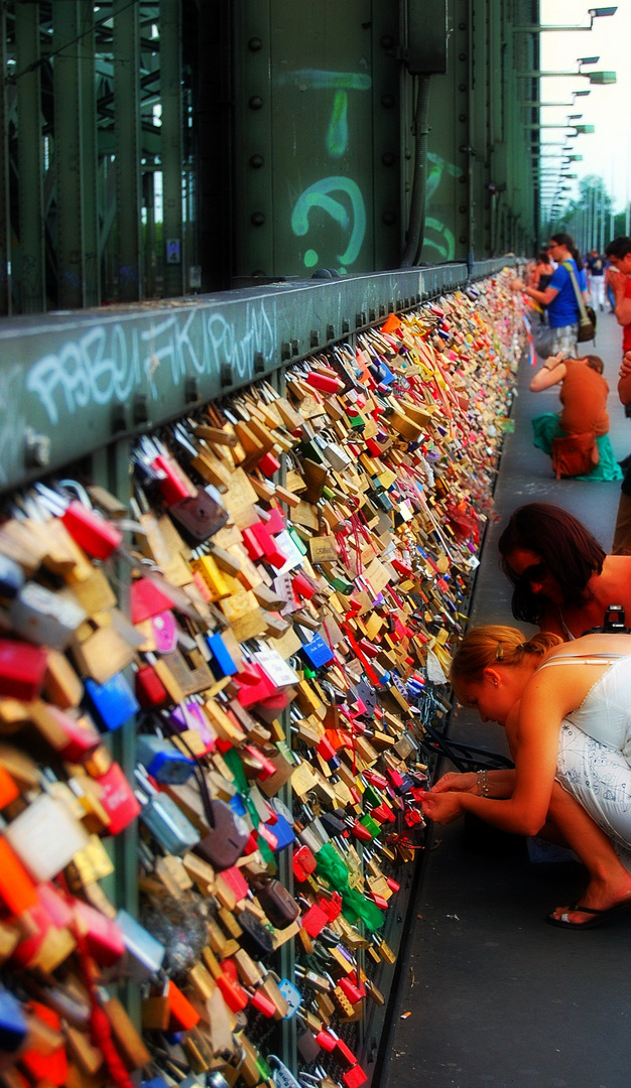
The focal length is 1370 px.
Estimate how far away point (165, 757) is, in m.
1.589
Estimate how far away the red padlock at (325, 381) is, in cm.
294.1
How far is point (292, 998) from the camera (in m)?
2.264
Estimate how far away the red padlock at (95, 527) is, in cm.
135.4
